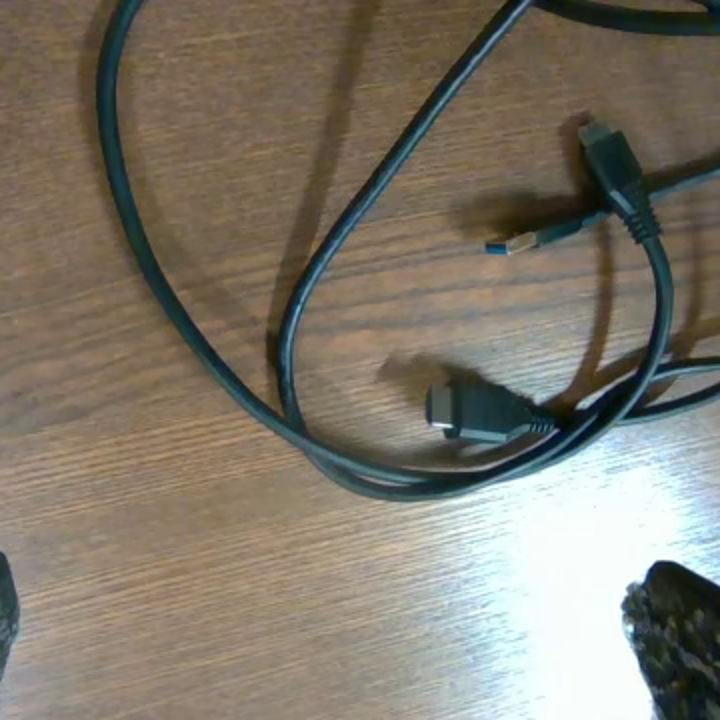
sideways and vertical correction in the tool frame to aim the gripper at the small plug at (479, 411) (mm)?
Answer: Right: 48 mm, down: 41 mm
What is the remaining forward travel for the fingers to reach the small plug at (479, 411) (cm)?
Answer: Approx. 12 cm
